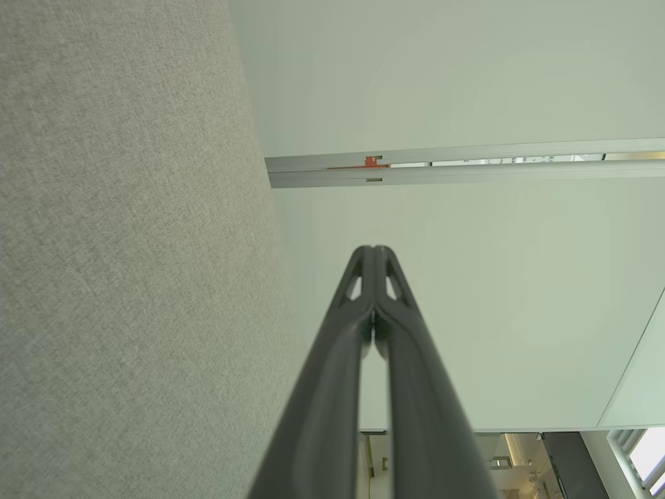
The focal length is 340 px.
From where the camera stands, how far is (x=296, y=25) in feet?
1.95

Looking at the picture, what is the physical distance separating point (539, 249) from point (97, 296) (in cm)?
82.1

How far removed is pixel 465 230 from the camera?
74.7 cm

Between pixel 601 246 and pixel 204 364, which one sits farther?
pixel 601 246

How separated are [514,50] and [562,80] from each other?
108mm

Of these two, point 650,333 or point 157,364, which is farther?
point 650,333

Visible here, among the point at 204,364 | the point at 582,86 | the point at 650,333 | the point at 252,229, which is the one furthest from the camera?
the point at 650,333

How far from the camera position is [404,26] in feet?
1.84

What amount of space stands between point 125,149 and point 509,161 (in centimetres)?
68.1

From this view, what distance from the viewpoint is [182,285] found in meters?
0.24

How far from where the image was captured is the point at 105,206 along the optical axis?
182 mm

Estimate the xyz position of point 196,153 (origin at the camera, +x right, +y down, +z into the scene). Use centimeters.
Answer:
(-10.3, -7.4, 26.1)

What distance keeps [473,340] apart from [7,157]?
984 mm

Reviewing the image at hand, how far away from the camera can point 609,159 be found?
62.2cm

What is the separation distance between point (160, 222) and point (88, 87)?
83mm

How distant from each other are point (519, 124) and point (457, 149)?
123mm

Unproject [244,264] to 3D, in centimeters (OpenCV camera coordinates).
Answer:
(-8.6, 1.4, 34.1)

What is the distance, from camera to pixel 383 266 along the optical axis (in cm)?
8.8

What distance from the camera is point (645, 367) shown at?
2.903ft

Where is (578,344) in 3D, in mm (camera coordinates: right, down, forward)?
(672, 263, 862)

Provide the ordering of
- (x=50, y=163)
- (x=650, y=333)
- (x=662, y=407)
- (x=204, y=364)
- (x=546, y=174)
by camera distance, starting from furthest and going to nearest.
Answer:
(x=662, y=407) > (x=650, y=333) > (x=546, y=174) > (x=204, y=364) > (x=50, y=163)

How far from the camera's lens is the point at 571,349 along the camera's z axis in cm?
87.5

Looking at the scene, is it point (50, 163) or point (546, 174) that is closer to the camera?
point (50, 163)
